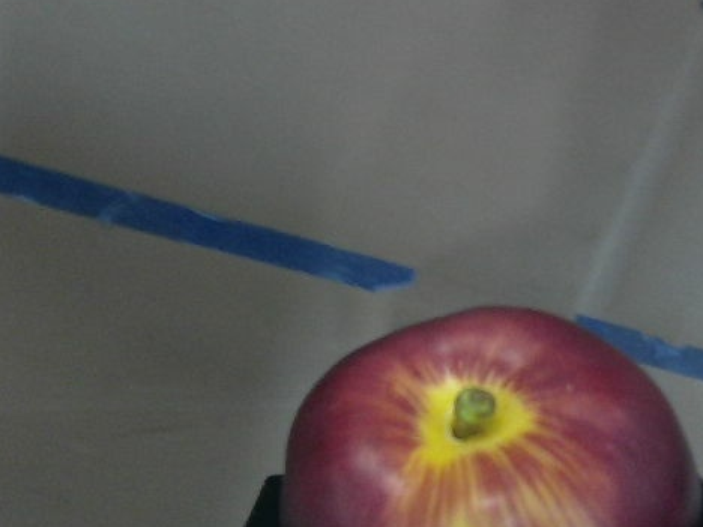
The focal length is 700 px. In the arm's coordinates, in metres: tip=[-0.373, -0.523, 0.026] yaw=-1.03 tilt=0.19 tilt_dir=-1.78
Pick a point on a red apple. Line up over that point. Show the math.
Red apple: pixel (485, 458)
Spot straight below the gripper: (452, 426)
Error right in the image ≈ -0.005 m (measured parallel to the ground, though from here the point appears right of the landing spot)
Error up in the image ≈ 0.027 m (measured parallel to the ground, though from here the point appears below the landing spot)
Image right, in the arm's axes = (cos(yaw), sin(yaw)) = (cos(-1.03), sin(-1.03)) = (0.515, -0.857)
Image up, in the arm's axes = (-sin(yaw), cos(yaw)) = (0.857, 0.515)
Move = error right × image right + error up × image up = -0.005 × (0.515, -0.857) + 0.027 × (0.857, 0.515) = (0.021, 0.018) m
New position = tip + move = (-0.373, -0.523) + (0.021, 0.018) = (-0.352, -0.505) m
Distance to move = √(0.021² + 0.018²) = 0.028 m
Lined up before the move (within 0.02 m)? 0.028 ≥ 0.02, so no
